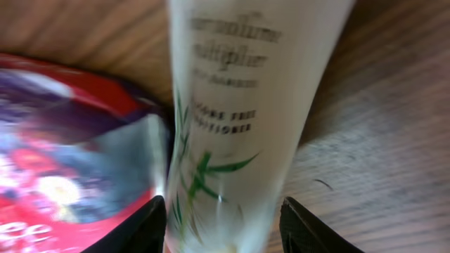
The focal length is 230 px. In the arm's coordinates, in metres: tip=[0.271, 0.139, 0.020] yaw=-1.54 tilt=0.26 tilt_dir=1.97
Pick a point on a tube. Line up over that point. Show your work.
Tube: at (252, 46)
Going straight down, the gripper lands at: (222, 209)
Offset right in the picture ≈ 0.006 m
Offset up in the picture ≈ 0.063 m
Picture right, in the arm's axes = (cos(yaw), sin(yaw)) = (cos(-1.54), sin(-1.54)) = (0.031, -1.000)
Picture up, in the arm's axes = (-sin(yaw), cos(yaw)) = (1.000, 0.031)
Move = offset right * picture right + offset up * picture up = 0.006 * (0.031, -1.000) + 0.063 * (1.000, 0.031) = (0.063, -0.004) m
Goal = tip + move = (0.271, 0.139) + (0.063, -0.004) = (0.334, 0.135) m
Length of the move = sqrt(0.063^2 + (-0.004)^2) = 0.063 m
Lined up before moving (within 0.02 m)? 0.063 >= 0.02, so no
